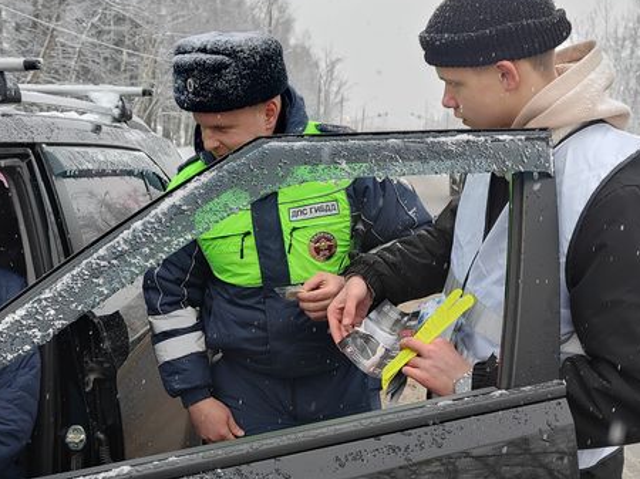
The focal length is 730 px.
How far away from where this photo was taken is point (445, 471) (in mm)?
1253

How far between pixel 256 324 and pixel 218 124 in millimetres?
568

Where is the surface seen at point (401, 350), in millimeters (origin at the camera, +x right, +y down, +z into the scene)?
(163, 225, 1513)

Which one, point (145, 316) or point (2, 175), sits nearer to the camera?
point (2, 175)

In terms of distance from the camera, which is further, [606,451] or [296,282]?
[296,282]

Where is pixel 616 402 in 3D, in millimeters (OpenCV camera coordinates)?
(521, 289, 1354)

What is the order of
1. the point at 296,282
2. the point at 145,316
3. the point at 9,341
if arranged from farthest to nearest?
the point at 145,316 → the point at 296,282 → the point at 9,341

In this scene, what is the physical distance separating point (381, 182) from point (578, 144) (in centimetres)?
66

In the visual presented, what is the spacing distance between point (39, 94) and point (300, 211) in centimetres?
113

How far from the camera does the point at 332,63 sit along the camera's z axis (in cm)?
7557

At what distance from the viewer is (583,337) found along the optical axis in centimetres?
141

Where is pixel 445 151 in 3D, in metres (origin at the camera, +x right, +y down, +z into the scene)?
(0.22, -0.16, 1.32)

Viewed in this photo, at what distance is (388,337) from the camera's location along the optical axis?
1.72 meters

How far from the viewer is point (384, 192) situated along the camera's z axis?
2.09 m

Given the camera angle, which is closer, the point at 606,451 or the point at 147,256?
the point at 147,256

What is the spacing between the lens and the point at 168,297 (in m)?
1.99

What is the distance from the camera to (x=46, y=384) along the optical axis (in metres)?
1.73

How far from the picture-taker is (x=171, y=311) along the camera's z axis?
199 cm

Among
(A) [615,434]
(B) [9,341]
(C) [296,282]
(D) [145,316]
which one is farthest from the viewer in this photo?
(D) [145,316]

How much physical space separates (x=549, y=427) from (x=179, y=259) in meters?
1.06

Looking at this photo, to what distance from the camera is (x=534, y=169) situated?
1.38m

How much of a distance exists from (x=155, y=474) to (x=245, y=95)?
3.85ft

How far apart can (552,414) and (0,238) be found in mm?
1587
